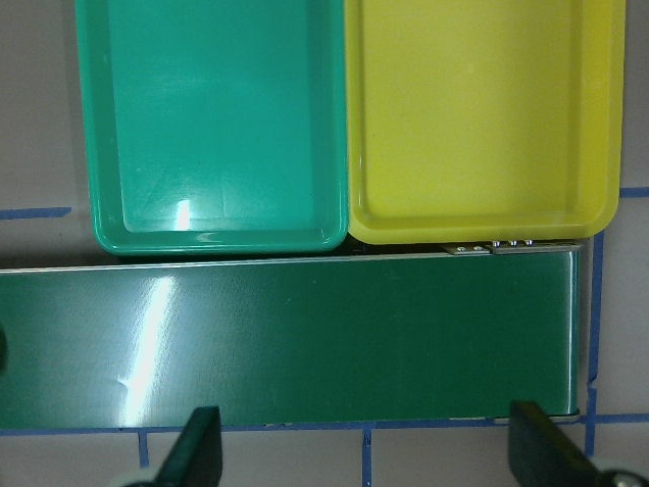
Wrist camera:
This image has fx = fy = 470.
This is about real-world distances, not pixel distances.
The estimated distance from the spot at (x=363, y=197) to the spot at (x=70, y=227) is 304mm.
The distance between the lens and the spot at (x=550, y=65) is 458mm.
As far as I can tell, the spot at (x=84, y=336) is 438mm from the camera.
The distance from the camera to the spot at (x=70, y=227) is 493mm.
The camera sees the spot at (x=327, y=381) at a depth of 435mm.
